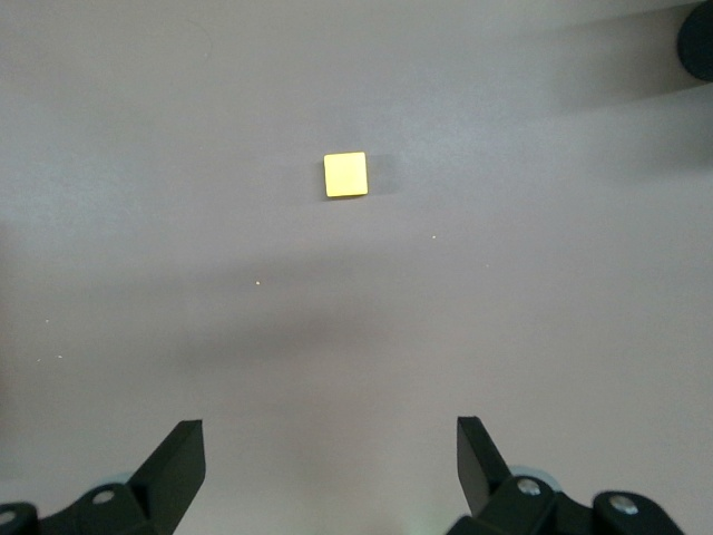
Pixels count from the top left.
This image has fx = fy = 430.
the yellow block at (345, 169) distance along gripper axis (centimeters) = 37.7
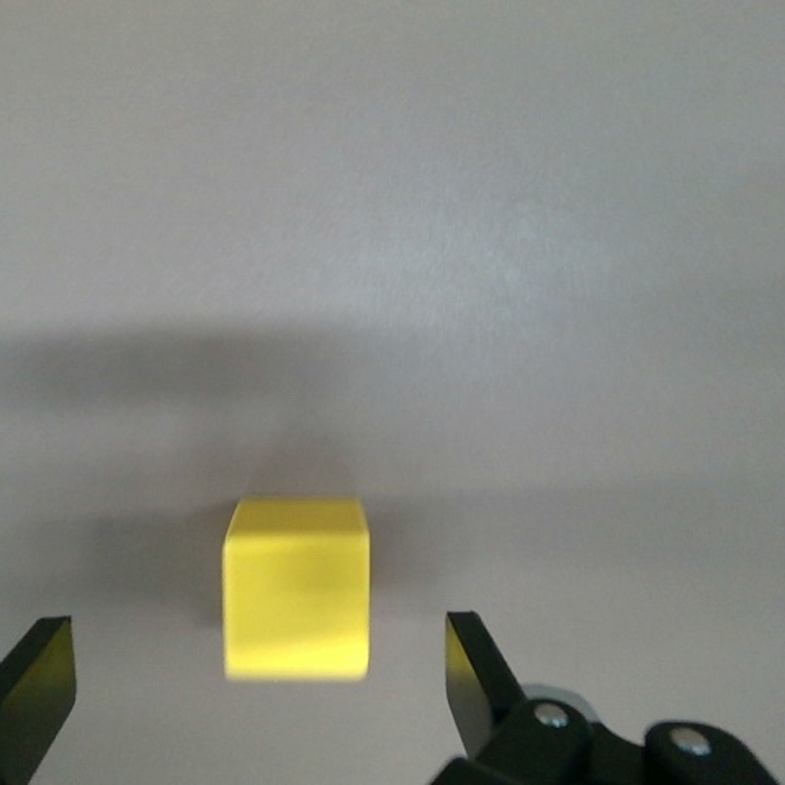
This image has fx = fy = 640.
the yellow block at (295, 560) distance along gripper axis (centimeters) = 4.0
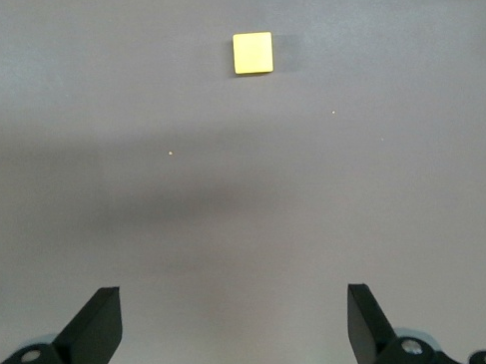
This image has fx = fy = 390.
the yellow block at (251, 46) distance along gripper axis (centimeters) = 35.8
